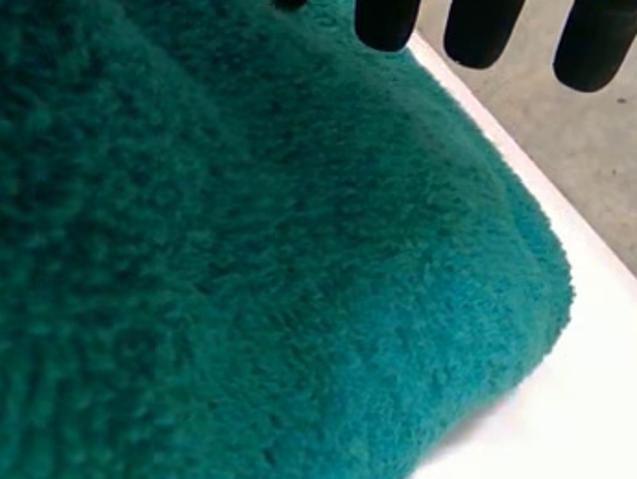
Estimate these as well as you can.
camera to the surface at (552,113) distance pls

77.3 cm

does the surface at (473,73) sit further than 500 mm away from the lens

yes

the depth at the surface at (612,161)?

72.6 cm

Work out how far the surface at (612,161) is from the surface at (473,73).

19.4 cm

